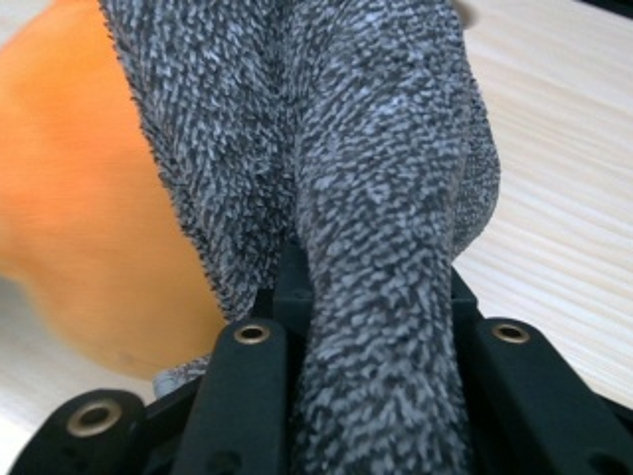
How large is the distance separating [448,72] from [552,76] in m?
0.292

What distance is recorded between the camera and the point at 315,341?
70 millimetres

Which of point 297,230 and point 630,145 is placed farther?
point 630,145

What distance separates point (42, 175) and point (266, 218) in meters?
0.056

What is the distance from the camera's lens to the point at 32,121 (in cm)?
10.1

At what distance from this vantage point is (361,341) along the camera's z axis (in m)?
0.065

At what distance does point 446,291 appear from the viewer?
7.3 cm

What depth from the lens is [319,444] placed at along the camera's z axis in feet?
0.197

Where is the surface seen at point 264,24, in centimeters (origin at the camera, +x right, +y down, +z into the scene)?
(-1.1, -4.5, 9.0)

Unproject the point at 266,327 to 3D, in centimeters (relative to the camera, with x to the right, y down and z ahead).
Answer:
(-0.9, 1.6, 7.6)

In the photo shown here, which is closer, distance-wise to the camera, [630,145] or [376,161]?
[376,161]

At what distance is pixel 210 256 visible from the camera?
3.86 inches

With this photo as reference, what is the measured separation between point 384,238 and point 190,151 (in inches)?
1.72

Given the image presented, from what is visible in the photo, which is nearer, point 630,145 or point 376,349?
point 376,349

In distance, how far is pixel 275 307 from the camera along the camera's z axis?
79 millimetres

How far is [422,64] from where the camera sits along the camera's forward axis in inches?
3.25
